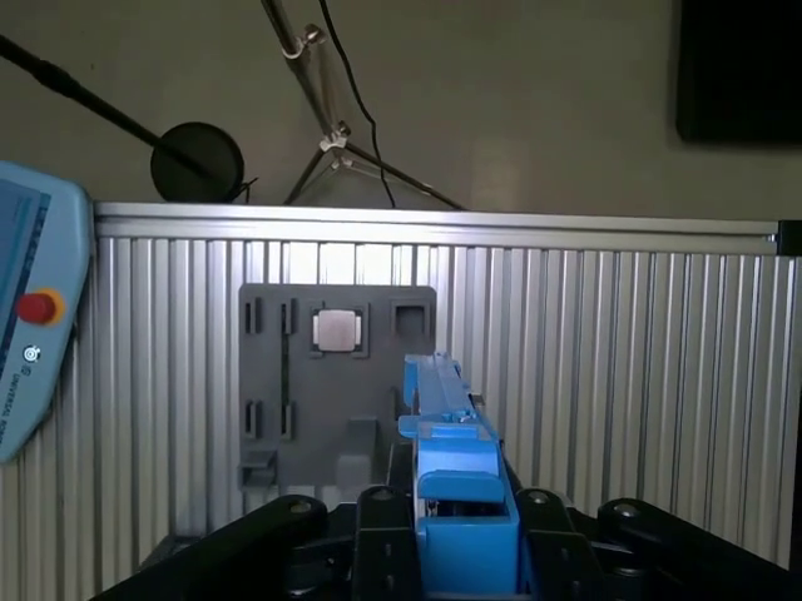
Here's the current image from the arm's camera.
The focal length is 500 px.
the teach pendant z-depth ... 18.9 inches
the disk z-depth ... 20.1 inches
required jaw opening for the disk ... 2.0 inches
